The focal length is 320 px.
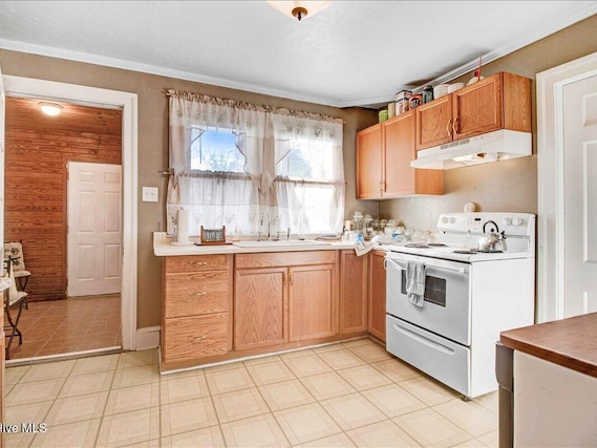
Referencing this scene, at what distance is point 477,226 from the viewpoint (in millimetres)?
2540

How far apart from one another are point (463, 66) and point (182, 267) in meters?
2.77

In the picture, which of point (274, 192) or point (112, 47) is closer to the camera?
point (112, 47)

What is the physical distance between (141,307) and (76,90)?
184cm

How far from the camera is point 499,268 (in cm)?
208

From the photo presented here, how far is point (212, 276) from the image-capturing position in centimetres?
232

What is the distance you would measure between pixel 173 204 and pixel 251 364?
1.48 m

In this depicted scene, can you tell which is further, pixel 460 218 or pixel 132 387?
pixel 460 218

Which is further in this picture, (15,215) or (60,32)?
(15,215)

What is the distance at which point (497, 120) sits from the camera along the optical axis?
220cm

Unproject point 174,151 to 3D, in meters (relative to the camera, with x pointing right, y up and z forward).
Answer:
(-1.08, 0.63, 2.71)

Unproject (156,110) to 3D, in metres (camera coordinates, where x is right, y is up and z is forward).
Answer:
(-1.25, 0.99, 2.73)

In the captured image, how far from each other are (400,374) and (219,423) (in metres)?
1.31

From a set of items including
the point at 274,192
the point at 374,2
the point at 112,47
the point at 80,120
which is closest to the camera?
the point at 374,2

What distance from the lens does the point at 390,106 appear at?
3189mm

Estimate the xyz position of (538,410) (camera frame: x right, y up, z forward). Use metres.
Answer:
(0.51, -0.40, 0.70)

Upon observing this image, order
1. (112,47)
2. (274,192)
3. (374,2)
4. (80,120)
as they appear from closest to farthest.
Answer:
(374,2) < (112,47) < (274,192) < (80,120)

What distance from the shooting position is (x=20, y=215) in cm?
401

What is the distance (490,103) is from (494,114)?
9 cm

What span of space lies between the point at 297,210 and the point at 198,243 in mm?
1068

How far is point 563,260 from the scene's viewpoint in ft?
6.98

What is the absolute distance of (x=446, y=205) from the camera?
293 centimetres

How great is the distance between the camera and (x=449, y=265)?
2059mm
